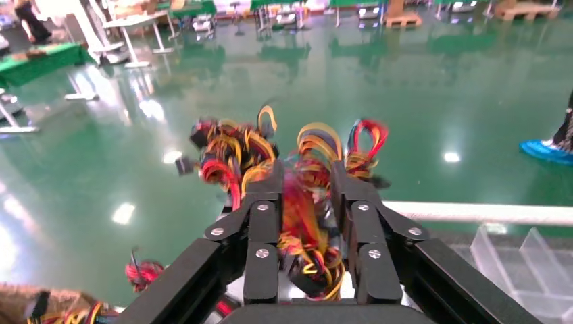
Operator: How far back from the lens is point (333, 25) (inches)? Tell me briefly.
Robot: The distance between the lens and point (333, 25) is 222.6in.
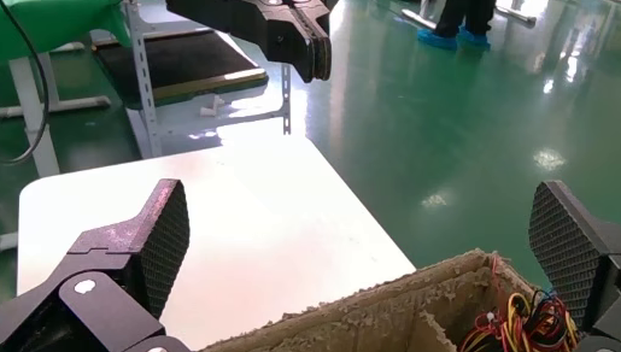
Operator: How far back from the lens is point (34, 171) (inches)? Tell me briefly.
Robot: The distance between the lens and point (34, 171) is 83.8in.
